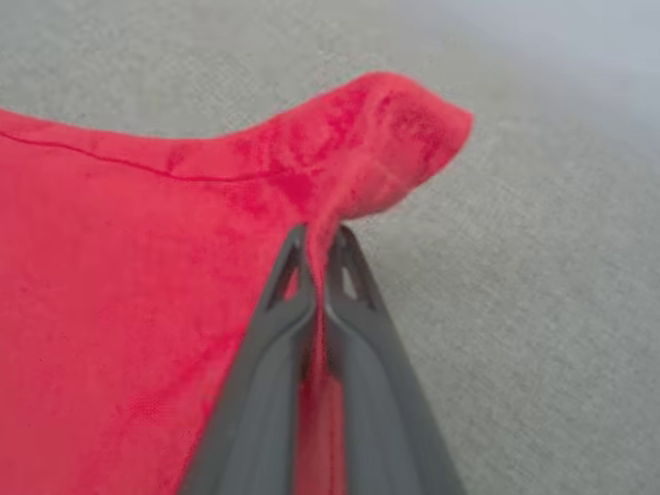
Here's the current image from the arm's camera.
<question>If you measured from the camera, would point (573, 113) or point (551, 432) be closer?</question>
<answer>Point (551, 432)</answer>
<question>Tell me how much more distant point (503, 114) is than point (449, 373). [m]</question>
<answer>0.074 metres</answer>
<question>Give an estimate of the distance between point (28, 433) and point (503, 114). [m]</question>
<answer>0.278 metres</answer>
